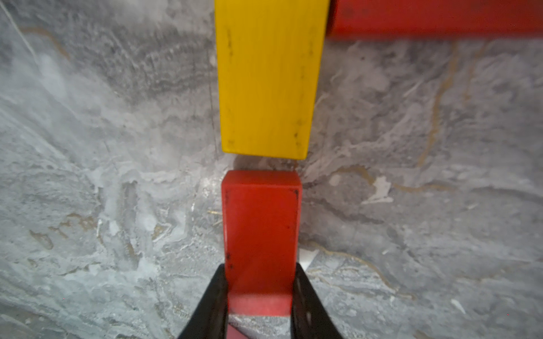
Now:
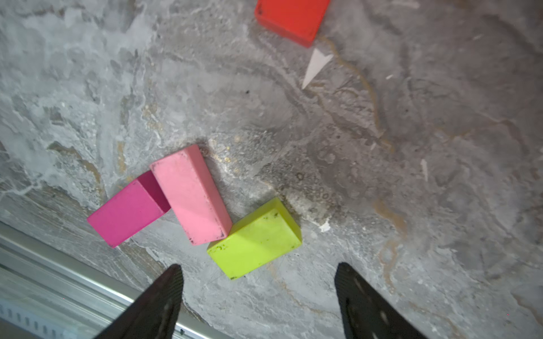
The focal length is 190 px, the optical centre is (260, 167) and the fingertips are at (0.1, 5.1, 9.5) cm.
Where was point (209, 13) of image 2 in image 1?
[195, 246]
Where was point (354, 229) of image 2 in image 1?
out of view
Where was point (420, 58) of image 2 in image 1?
[412, 233]
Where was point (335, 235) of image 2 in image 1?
out of view
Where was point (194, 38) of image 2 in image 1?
[191, 262]
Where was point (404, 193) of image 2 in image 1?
[443, 324]
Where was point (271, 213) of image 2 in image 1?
out of view
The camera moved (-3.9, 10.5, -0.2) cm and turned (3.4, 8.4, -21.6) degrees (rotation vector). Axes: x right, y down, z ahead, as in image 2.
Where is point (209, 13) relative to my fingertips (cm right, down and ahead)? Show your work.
Match in image 1: (195, 246)
Lens distortion: small
Without the rotation = (195, 246) rotated by (-3.4, -8.4, 21.6) degrees = (130, 228)
Parallax in y = 228 - 13 = 215 px
Pixels from centre = 228 - 167 = 61 px
Depth = (focal length · move down - pixels from centre · move ahead) / parallax = (190 · 10.5 - 61 · (-0.2)) / 215 = (1995 - (-12.2)) / 215 = 2007.2 / 215 = 9.3 cm
Right of the camera ≈ -2.5 cm
Down from the camera ≈ -7.1 cm
Offset = (right, down, depth) - fingertips = (-2.5, -7.1, 9.3) - (0.1, 5.1, 9.5) = (-2.6, -12.2, -0.2) cm
Between the fingers? no
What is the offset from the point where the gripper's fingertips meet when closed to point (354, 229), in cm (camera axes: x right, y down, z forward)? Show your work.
Match in image 1: out of view, so can't triangulate
Depth by eye ≈ 12.8 cm
Right of the camera ≈ 6.3 cm
Down from the camera ≈ 3.9 cm
Offset = (right, down, depth) - fingertips = (6.3, 3.9, 12.8) - (0.1, 5.1, 9.5) = (6.2, -1.2, 3.3) cm
Between the fingers? no
